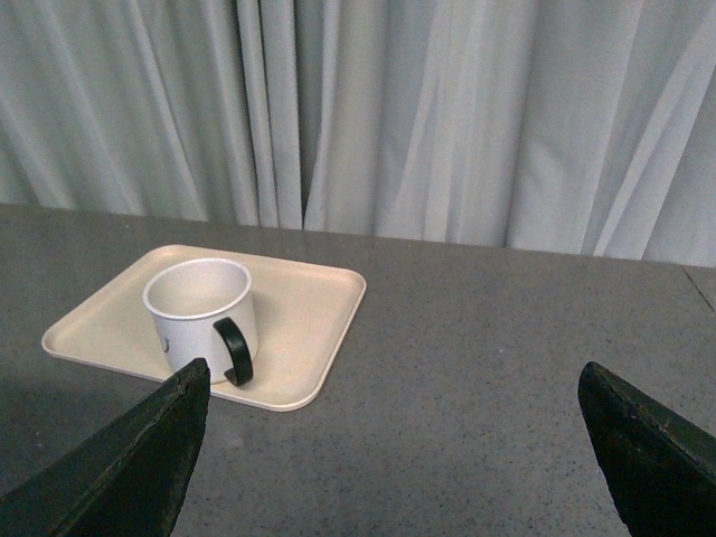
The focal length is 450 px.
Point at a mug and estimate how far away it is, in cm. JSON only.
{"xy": [199, 304], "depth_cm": 45.0}
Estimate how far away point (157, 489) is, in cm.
7.8
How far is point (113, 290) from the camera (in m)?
0.55
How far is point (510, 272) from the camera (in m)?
0.58
